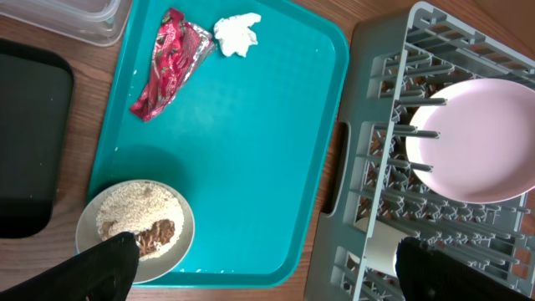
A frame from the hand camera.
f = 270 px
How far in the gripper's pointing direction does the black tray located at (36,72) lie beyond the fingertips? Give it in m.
0.220 metres.
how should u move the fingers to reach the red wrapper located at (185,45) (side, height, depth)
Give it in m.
Left by 0.098 metres / up by 0.044 metres / forward by 0.271 metres.
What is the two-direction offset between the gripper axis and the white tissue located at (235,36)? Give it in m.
Left by 0.041 metres / up by 0.052 metres.
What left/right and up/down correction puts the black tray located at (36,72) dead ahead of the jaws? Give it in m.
Left by 0.245 metres / up by 0.022 metres.
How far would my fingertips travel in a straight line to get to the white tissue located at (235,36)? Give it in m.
0.304 metres.
